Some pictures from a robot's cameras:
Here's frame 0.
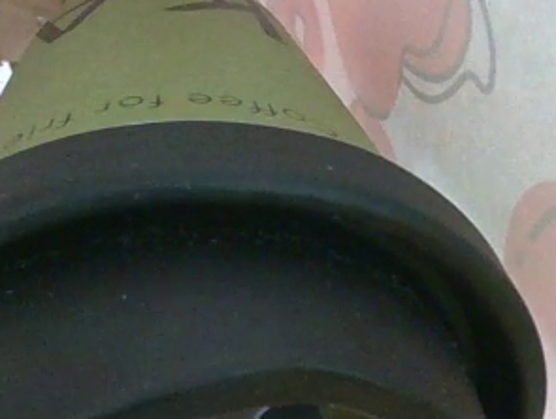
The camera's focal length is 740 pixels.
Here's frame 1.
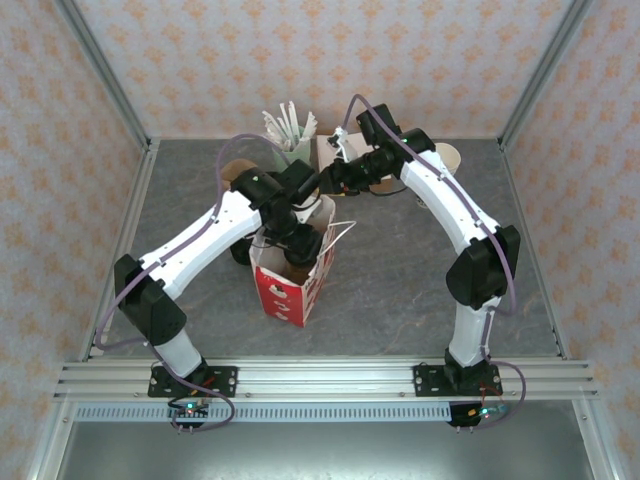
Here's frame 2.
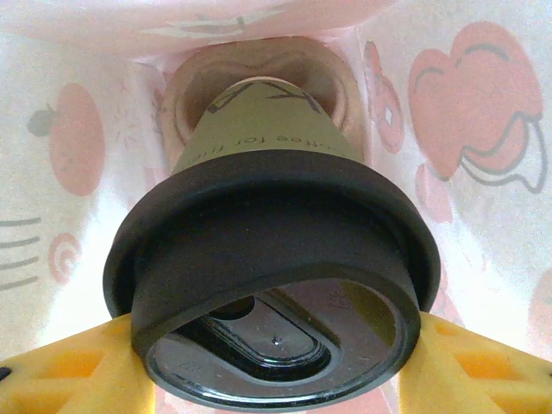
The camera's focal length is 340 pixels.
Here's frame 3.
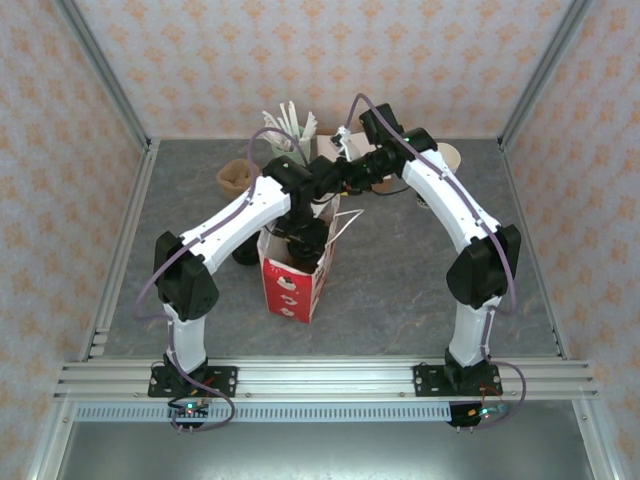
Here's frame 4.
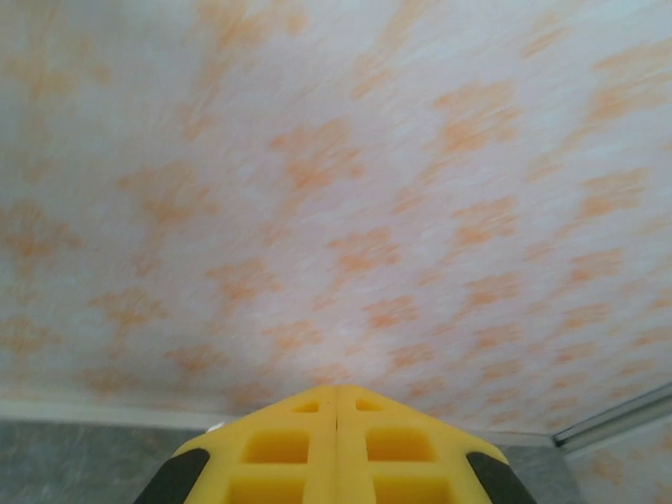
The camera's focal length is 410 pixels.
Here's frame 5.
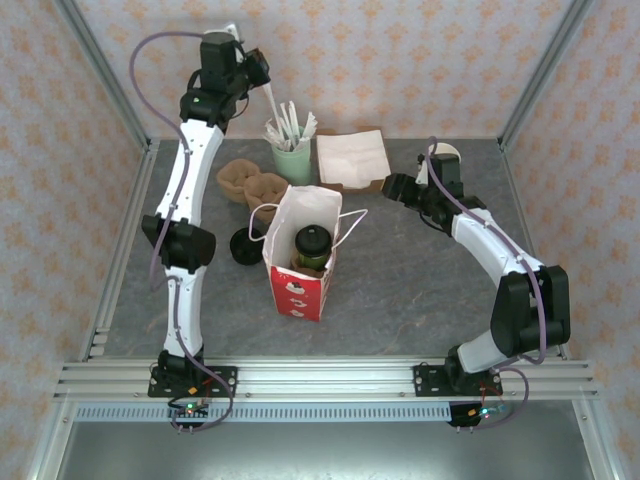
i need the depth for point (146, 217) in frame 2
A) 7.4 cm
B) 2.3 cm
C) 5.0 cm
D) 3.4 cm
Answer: A
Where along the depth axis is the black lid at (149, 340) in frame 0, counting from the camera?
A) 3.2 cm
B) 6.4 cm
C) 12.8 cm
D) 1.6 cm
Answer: B
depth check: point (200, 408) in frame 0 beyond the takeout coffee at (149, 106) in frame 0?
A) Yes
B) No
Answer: B
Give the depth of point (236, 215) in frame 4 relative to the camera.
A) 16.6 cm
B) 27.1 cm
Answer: B
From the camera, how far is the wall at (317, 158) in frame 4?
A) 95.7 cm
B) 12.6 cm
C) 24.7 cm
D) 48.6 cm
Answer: C
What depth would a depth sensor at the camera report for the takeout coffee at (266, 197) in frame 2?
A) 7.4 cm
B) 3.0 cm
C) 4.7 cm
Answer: A
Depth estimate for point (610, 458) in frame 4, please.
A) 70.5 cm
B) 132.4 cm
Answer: A
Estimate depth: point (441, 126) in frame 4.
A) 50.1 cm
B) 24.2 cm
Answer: B
